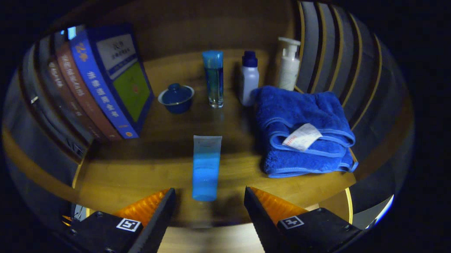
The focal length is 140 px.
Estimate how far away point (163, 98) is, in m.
0.270
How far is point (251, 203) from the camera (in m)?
0.112
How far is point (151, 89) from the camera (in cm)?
35.0
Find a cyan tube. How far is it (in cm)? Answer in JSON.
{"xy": [205, 142], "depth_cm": 23.9}
